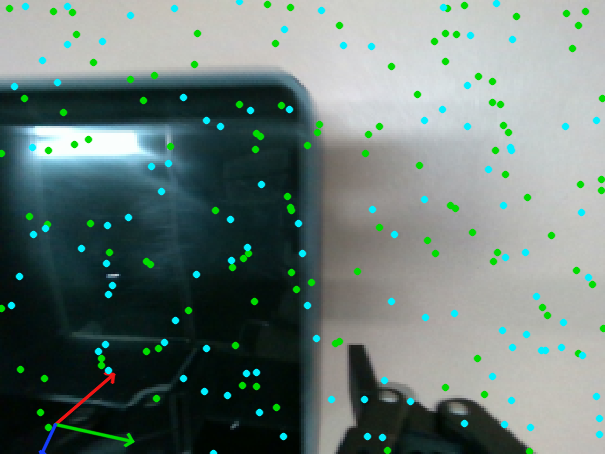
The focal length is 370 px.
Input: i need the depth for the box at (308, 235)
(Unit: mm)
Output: 226
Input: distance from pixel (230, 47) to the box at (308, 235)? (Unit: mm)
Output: 125
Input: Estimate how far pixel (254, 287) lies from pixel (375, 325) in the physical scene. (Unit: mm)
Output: 87
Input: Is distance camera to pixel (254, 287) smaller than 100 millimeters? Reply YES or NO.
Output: NO
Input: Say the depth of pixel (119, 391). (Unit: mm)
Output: 232
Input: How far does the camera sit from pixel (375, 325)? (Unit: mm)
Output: 250
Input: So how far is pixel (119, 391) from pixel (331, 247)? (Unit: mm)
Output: 164
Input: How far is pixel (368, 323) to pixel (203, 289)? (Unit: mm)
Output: 113
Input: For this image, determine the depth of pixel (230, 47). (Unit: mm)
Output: 223
